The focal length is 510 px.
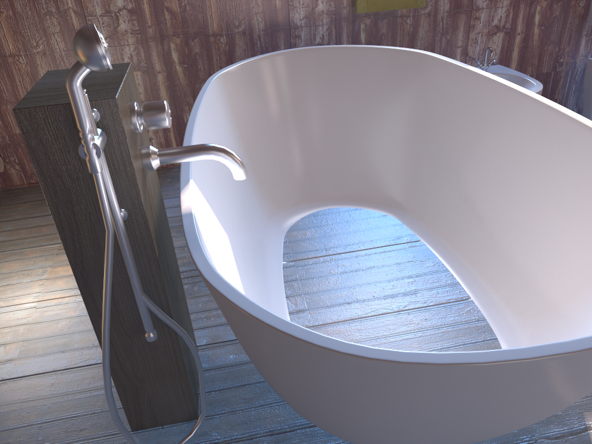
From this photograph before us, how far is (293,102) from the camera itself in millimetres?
2436

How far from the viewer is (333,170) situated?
2.49m

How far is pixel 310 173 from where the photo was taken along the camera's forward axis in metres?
2.48

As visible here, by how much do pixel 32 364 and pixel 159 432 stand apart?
56cm

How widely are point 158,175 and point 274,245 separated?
1.02 meters

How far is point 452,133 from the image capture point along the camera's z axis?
2.09 metres

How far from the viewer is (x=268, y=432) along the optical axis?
1.43 meters

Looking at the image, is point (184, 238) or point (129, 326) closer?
point (129, 326)

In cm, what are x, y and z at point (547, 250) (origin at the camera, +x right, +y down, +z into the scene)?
(78, 9, 159)

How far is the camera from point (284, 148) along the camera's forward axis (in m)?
2.43

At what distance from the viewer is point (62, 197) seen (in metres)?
1.06

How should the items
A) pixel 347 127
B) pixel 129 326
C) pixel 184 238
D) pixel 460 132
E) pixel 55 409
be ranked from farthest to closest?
pixel 347 127, pixel 184 238, pixel 460 132, pixel 55 409, pixel 129 326

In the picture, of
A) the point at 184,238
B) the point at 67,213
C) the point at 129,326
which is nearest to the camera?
the point at 67,213

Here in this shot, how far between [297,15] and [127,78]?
1753 mm

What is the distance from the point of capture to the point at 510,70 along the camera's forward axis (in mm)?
2854

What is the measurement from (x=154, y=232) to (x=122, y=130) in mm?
264

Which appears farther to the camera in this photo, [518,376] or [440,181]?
[440,181]

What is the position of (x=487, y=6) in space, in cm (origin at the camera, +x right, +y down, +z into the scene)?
(104, -117, 278)

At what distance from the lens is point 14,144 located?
2761mm

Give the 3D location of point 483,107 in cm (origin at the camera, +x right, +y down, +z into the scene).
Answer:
(70, -43, 191)

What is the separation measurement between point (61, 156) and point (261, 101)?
1430mm

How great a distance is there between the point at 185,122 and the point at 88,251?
183 cm

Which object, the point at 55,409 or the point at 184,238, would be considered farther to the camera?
the point at 184,238
